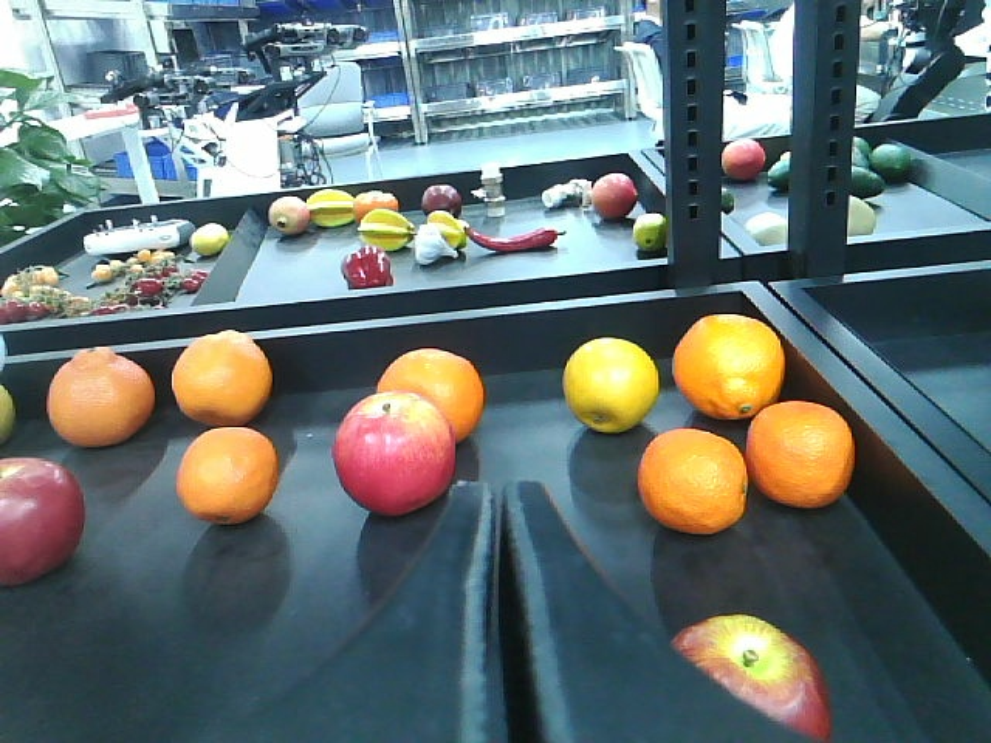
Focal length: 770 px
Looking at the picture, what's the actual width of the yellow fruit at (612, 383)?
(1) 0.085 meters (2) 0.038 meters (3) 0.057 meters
1
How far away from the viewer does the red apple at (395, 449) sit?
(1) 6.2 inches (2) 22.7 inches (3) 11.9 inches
2
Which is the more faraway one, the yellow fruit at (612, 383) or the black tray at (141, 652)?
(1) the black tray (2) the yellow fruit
2
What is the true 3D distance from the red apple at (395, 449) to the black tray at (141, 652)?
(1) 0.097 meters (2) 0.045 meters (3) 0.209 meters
3
